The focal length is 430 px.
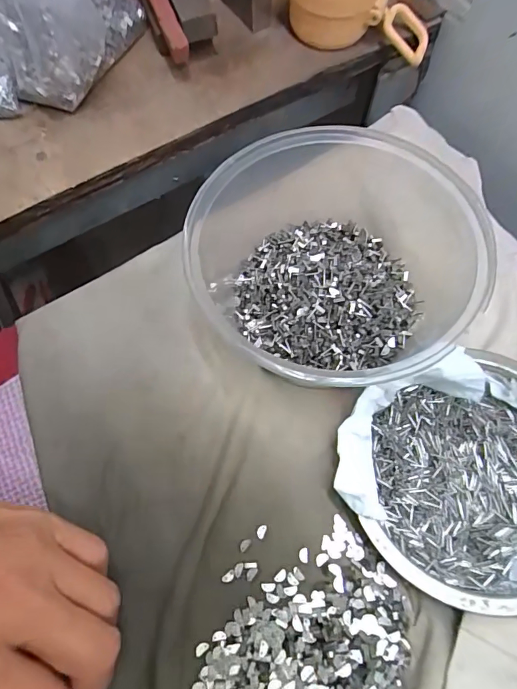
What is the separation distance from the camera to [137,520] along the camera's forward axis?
0.726 ft

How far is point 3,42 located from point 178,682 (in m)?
0.373

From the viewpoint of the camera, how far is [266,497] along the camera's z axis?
224 millimetres

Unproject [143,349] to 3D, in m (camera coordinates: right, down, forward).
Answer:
(-0.070, 0.003, 0.264)

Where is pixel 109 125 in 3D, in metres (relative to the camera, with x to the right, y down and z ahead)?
(-0.100, -0.147, 0.291)

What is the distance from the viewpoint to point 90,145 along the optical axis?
28.4cm

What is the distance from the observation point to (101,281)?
29.3cm

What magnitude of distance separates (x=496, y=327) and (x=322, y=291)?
11.0 centimetres

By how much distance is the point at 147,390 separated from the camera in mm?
254

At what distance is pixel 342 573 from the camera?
0.211 metres

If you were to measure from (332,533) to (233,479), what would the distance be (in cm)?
5.6

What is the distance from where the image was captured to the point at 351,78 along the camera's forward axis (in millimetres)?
326

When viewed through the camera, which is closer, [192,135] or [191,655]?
[191,655]

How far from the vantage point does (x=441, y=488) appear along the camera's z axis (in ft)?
0.725

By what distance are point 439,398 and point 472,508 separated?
57mm

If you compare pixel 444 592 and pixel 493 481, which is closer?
pixel 444 592

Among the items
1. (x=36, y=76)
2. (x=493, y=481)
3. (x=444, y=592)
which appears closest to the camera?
(x=444, y=592)

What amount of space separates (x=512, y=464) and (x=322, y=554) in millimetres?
108

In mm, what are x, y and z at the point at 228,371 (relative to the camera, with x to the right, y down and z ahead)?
(-17, 16, 253)

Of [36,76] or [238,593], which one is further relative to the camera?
[36,76]

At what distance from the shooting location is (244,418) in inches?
9.52

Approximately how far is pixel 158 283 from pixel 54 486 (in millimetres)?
134

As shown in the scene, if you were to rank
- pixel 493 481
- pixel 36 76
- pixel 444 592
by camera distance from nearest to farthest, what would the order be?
pixel 444 592 → pixel 493 481 → pixel 36 76
